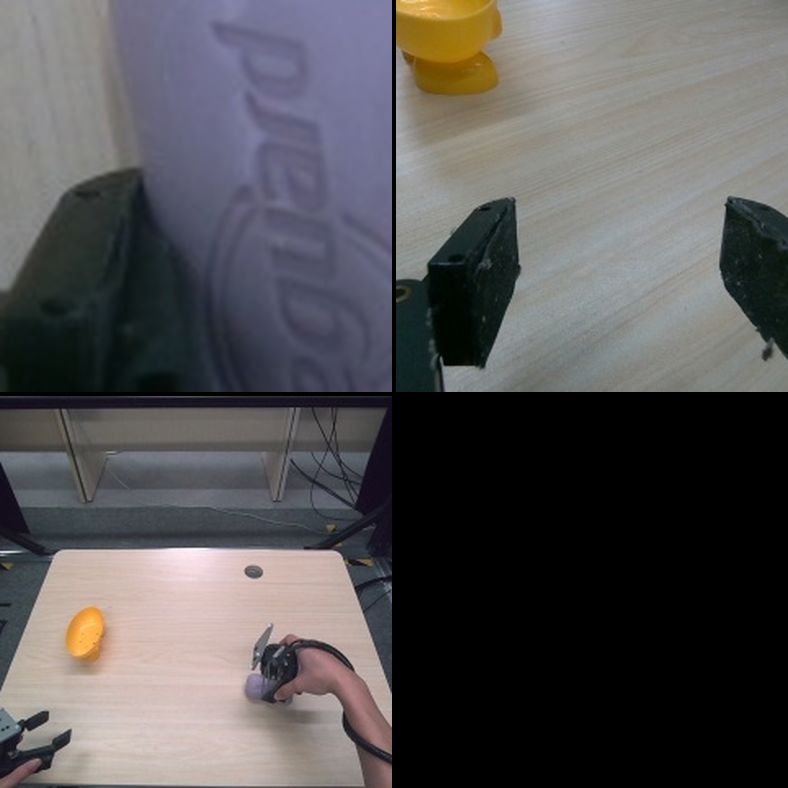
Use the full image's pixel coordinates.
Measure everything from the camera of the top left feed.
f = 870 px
What's the z-distance of the point at [14, 253] from the camera in inches?
5.1 inches.
What's the z-distance of the point at [297, 81] from the camera in inches?
2.9 inches.
What's the z-distance of the point at [94, 121] from the camera in inches?
4.9 inches.
What's the z-distance of the purple soap bar located at [354, 238] from the camera in inches?
2.9 inches.
What's the z-distance of the point at [290, 305] from the camera in inches?
3.0 inches.
What's the z-distance of the point at [181, 94] from the camera in inches?
3.0 inches.
